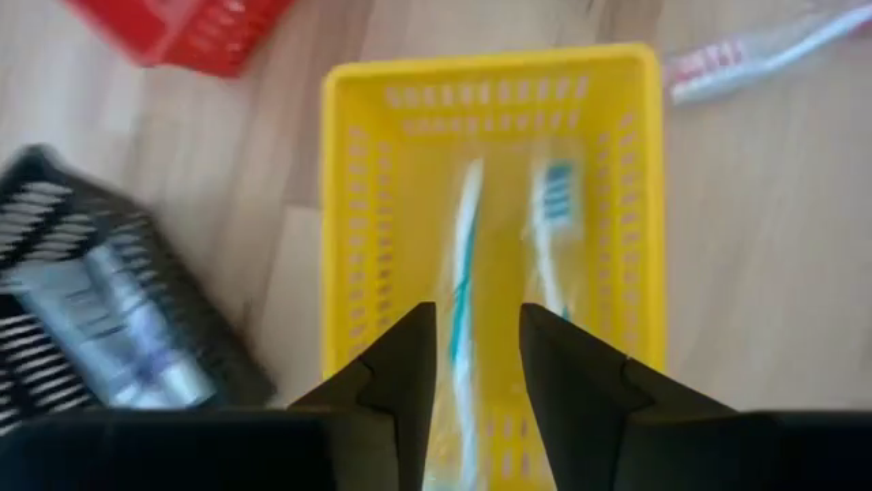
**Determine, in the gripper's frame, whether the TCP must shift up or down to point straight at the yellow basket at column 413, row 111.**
It's up.

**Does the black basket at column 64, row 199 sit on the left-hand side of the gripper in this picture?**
yep

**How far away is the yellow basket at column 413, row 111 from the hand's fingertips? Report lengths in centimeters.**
approx 10.3 cm

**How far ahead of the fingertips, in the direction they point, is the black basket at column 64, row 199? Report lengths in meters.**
The black basket at column 64, row 199: 0.096 m.

